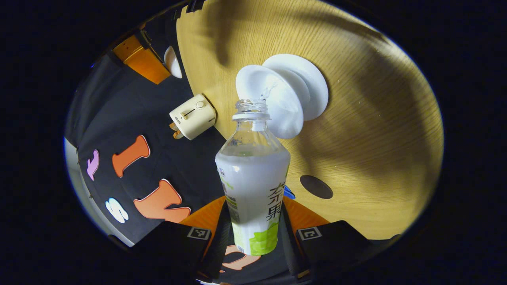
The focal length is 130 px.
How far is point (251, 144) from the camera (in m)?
0.087
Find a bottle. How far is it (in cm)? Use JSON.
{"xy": [252, 158], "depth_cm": 7.9}
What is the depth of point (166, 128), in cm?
55.6
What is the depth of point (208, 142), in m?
0.648
